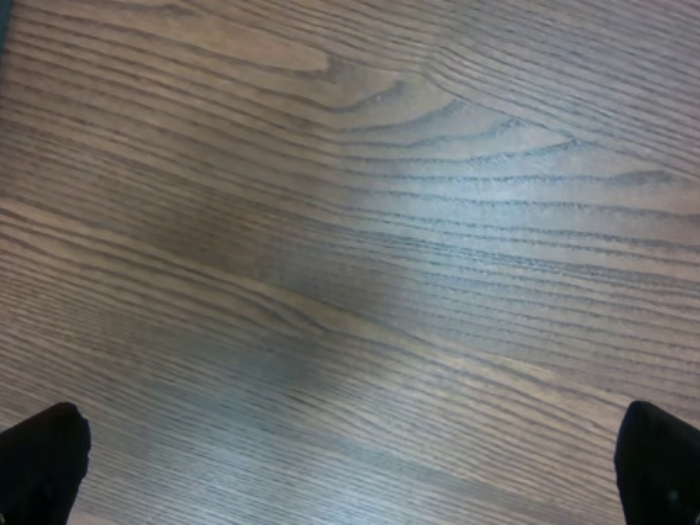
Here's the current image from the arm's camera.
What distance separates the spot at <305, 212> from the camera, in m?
roughly 0.250 m
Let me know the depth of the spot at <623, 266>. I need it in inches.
roughly 10.1 in
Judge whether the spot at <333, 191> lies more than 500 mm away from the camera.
no
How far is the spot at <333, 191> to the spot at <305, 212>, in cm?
roughly 1.8 cm
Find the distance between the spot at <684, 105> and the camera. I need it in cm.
roughly 24.6 cm
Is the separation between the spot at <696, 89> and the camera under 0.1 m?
no
